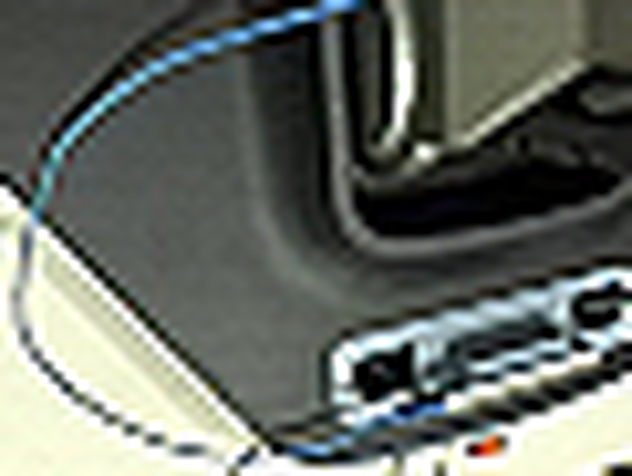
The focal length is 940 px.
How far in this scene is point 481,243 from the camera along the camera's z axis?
52.2cm

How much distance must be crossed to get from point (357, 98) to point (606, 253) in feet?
0.77

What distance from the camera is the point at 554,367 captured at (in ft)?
1.82

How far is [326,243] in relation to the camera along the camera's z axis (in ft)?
1.66

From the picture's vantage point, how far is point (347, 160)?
0.47m

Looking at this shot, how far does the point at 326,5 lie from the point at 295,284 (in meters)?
0.15

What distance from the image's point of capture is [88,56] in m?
0.45

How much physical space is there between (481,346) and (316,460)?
0.12m

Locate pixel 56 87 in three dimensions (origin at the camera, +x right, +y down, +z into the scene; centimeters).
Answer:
(-11.5, -6.8, 45.0)

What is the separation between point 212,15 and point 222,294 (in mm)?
138

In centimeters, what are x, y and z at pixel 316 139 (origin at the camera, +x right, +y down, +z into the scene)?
(0.1, -4.9, 48.0)

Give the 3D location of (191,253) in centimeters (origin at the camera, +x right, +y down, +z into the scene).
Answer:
(-6.1, 0.8, 48.3)

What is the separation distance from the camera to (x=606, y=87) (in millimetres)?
391

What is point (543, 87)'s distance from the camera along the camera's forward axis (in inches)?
14.71

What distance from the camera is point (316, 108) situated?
18.56 inches

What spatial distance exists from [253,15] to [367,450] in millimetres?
251

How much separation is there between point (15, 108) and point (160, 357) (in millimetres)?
142

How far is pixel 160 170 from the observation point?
1.547ft
